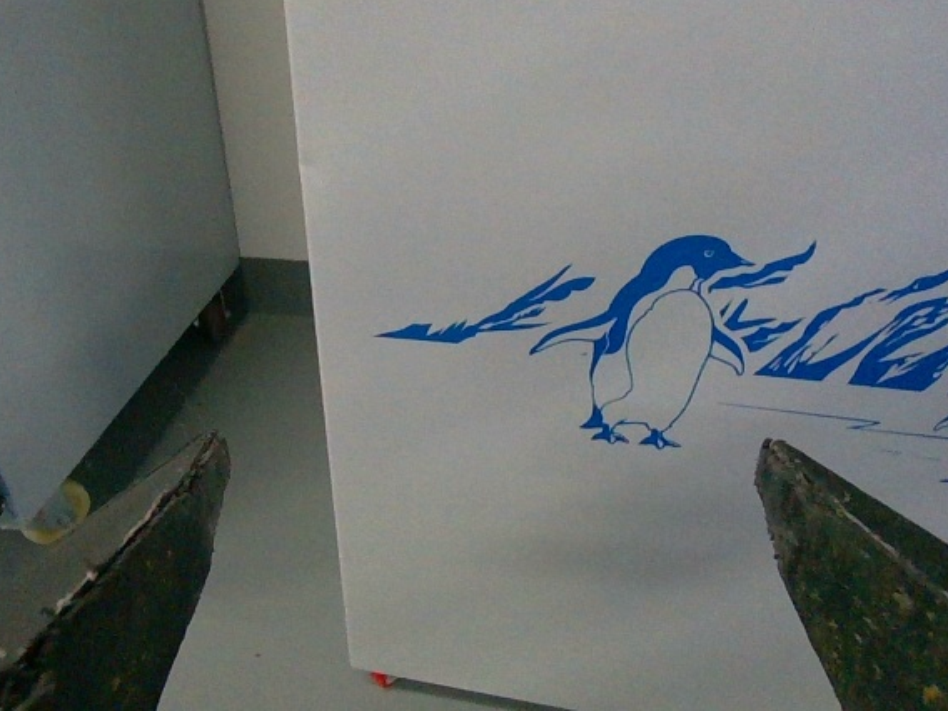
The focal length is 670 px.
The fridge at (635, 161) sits 29.9 centimeters from the camera.
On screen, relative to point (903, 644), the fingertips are higher.
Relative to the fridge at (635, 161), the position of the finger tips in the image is lower.
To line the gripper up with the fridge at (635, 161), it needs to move 8.3 centimeters to the right.
